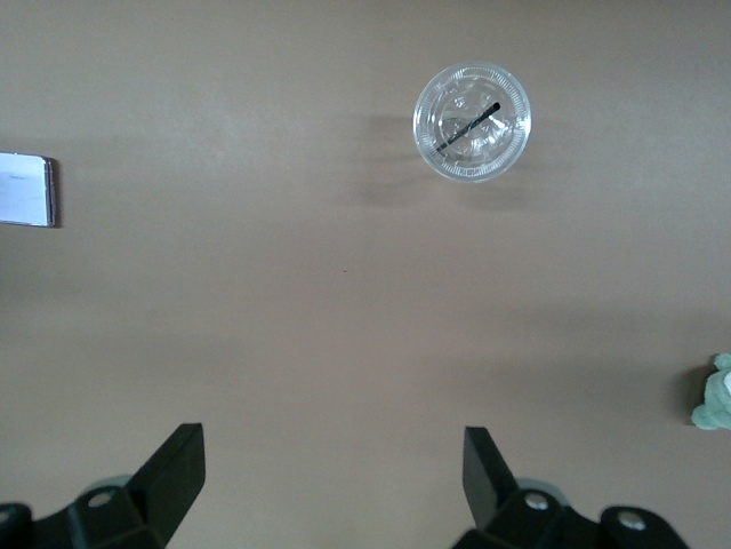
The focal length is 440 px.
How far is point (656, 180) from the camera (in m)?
0.502
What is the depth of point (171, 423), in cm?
60.7
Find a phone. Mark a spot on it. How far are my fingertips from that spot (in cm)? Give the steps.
Where the fingertips would meet: at (339, 437), depth ≈ 16.4 cm
Phone: at (26, 190), depth ≈ 54.3 cm
Ahead = object depth - fingertip depth = 54.3 - 16.4 = 37.9 cm
Right of the fingertips ≈ -41.3 cm
Down from the fingertips ≈ -16.6 cm
Straight-line distance = √(ahead² + right² + down²) = √(37.9² + (-41.3)² + (-16.6)²) = 58.5 cm
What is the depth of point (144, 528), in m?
0.094
